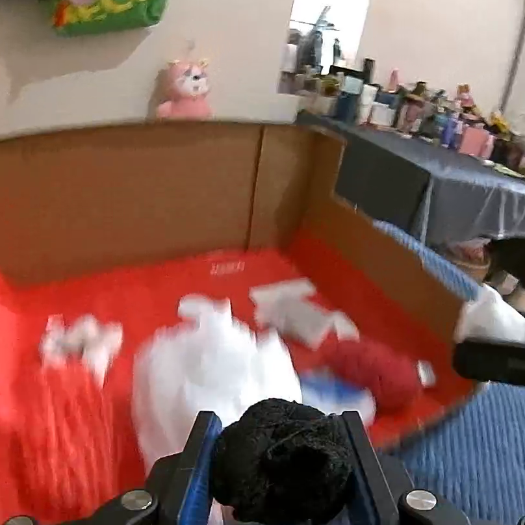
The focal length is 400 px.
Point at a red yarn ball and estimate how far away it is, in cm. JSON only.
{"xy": [371, 365], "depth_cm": 27.1}
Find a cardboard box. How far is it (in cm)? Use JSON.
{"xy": [57, 206], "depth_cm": 28.6}
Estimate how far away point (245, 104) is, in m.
1.229
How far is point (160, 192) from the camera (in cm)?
33.0
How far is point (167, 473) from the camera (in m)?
0.090
